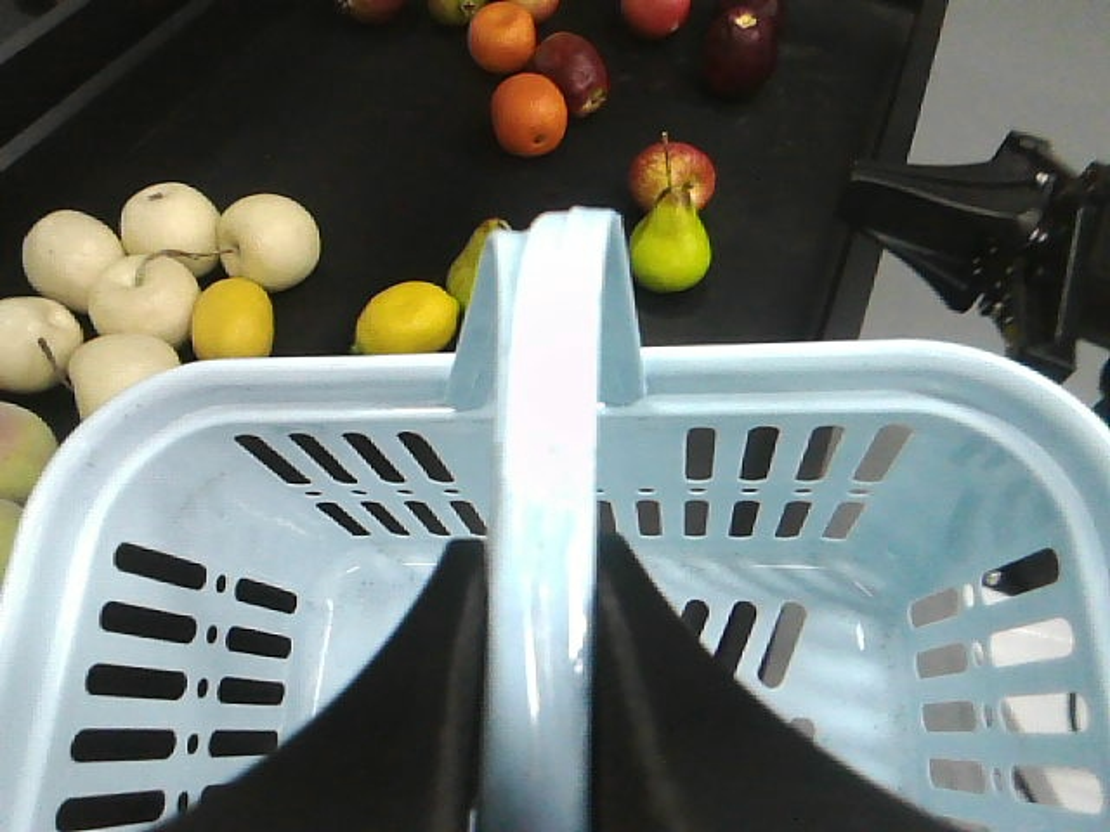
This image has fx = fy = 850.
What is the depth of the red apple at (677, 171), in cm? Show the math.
True span ≈ 7.5 cm
Edges: (630, 171), (715, 171)
Apparent span = 715 - 630 = 85 px
Depth = focal length · true span / apparent span = 850 · 7.5 / 85 = 75.0 cm
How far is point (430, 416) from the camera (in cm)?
24.2
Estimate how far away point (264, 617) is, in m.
0.320
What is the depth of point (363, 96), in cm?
91.2
